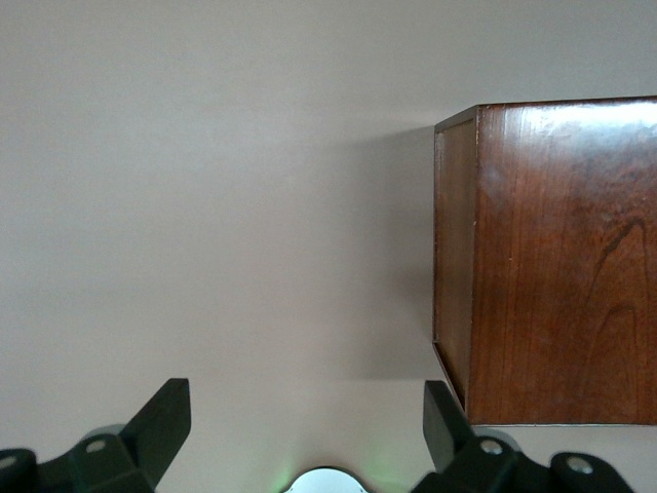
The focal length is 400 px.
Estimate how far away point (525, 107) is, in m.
0.373
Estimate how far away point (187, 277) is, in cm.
65.4
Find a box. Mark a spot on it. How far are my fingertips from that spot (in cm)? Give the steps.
Where the fingertips would meet: at (306, 401), depth ~ 16.4 cm
Box: at (559, 262), depth ~ 40.0 cm
Forward = object depth - fingertip depth = 40.0 - 16.4 = 23.6 cm
Right of the fingertips ~ 24.1 cm
Down from the fingertips ~ -5.1 cm
Straight-line distance = sqrt(forward**2 + right**2 + down**2) = sqrt(23.6**2 + 24.1**2 + (-5.1)**2) = 34.1 cm
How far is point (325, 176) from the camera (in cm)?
60.7
